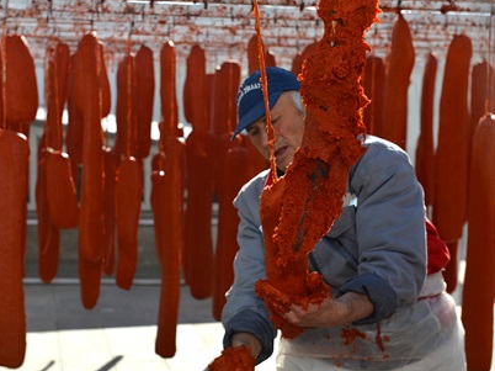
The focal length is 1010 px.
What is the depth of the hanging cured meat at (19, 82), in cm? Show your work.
Endpoints: (20, 35), (22, 129)
Physical size ≈ 29.1 cm
Apparent size = sqrt((22 - 20)^2 + (129 - 35)^2) = 94 px
Depth = focal length * physical size / apparent size = 1010 * 29.1 / 94 = 312.7 cm
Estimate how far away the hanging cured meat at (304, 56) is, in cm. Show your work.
Endpoints: (315, 41), (294, 74)
Physical size ≈ 16.5 cm
Apparent size = sqrt((315 - 294)^2 + (74 - 41)^2) = 39 px
Depth = focal length * physical size / apparent size = 1010 * 16.5 / 39 = 427.3 cm
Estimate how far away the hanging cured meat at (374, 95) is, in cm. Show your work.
Endpoints: (375, 56), (372, 134)
Physical size ≈ 33.6 cm
Apparent size = sqrt((375 - 372)^2 + (134 - 56)^2) = 78 px
Depth = focal length * physical size / apparent size = 1010 * 33.6 / 78 = 435.1 cm
